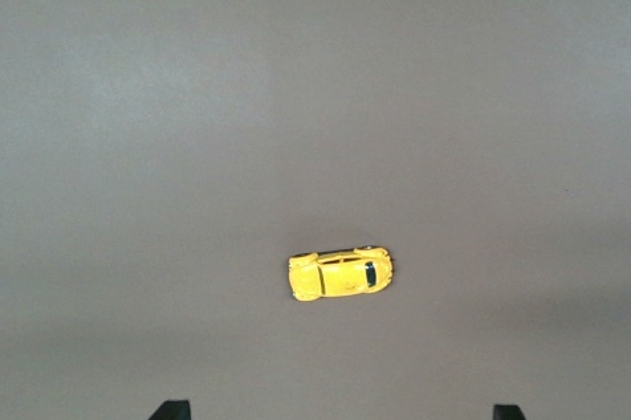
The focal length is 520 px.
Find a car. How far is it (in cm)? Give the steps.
Position in the image: (338, 276)
Opposite edges: (289, 279), (392, 266)
Apparent span = sqrt((392 - 289)^2 + (279 - 266)^2) = 104 px
Actual span: about 10.6 cm
Depth = focal length * actual span / apparent span = 520 * 10.6 / 104 = 53.0 cm
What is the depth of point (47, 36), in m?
0.51
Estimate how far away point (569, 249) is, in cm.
53.0
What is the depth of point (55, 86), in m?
0.52
